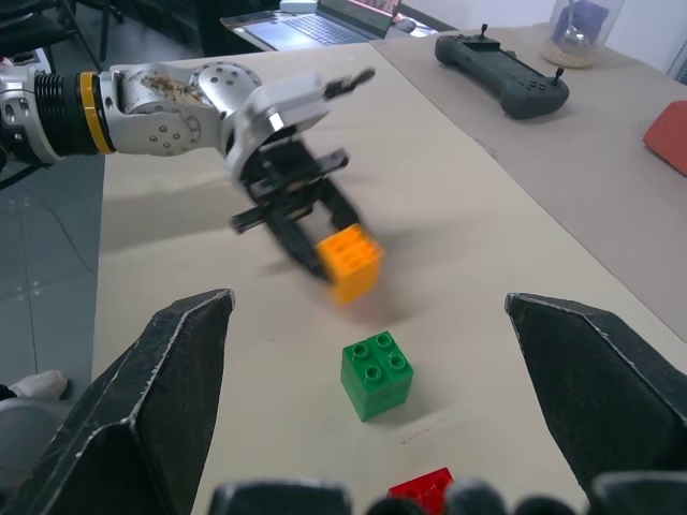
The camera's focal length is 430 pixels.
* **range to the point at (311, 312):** 12in
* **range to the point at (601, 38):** 25in
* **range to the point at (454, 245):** 14in
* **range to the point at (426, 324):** 12in
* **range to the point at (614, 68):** 26in
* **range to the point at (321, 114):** 11in
